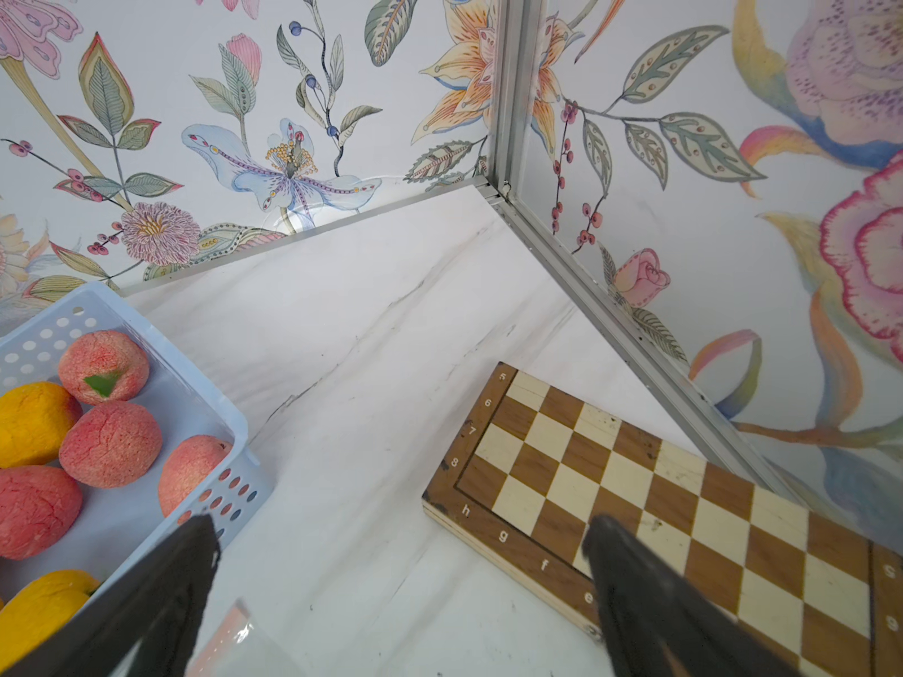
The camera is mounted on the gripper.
What's the left-right separation from the fingertips to the chessboard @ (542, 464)? Give it in centimetres. Round it.
Answer: 10 cm right.
quick check: the blue basket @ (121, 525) left or right of the tool tip
Answer: Left.
The blue basket: how far in front of the fingers, along the direction the hand points? Give it in centimetres. Round it.
Answer: Approx. 13 cm.
Advance the TCP 5 cm along its approach direction: would it remain short of the chessboard? Answer yes or no.
Answer: Yes.
